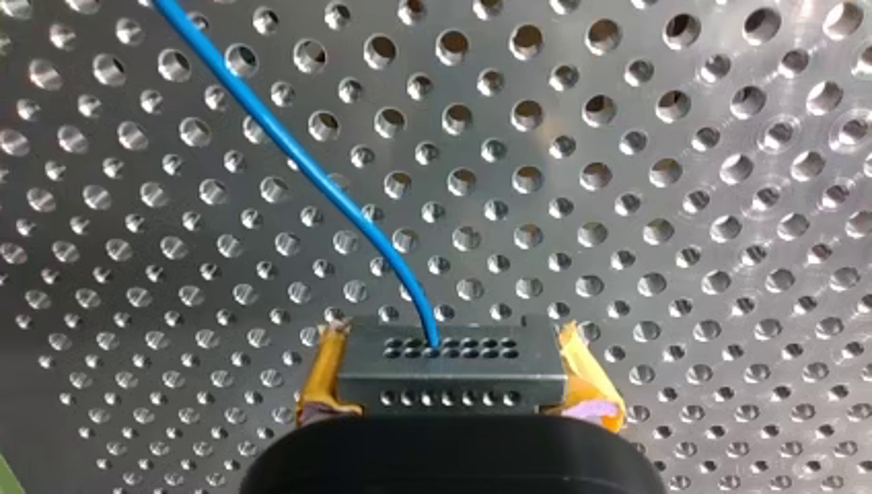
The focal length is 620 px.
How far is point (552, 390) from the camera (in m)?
0.110
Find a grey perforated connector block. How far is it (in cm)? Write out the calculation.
Location: (492, 373)
Opposite edges: (342, 365), (562, 365)
Size in pixels = 562 − 342 = 220 px
Physical size ≈ 4.0 cm
Distance = focal length × physical size ÷ size in pixels = 620 × 4.0 ÷ 220 = 11.3 cm
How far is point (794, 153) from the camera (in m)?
0.179
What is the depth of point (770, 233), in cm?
19.4
